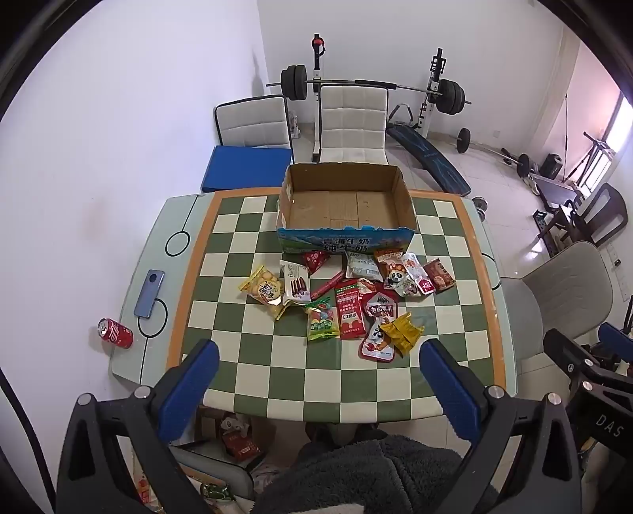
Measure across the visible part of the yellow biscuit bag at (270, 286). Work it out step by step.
True span ≈ 7.4 cm
Edge pixels: (259, 302), (277, 278)
Span in pixels = √((277 - 259)² + (302 - 278)²) = 30 px
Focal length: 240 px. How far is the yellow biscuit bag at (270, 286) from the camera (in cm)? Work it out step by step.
Depth = focal length × true span / span in pixels = 240 × 7.4 / 30 = 59.2 cm
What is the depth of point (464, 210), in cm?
70.3
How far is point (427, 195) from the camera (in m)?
0.737
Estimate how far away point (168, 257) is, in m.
0.656
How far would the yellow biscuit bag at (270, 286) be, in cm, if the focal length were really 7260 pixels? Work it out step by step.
Depth = focal length × true span / span in pixels = 7260 × 7.4 / 30 = 1790.8 cm
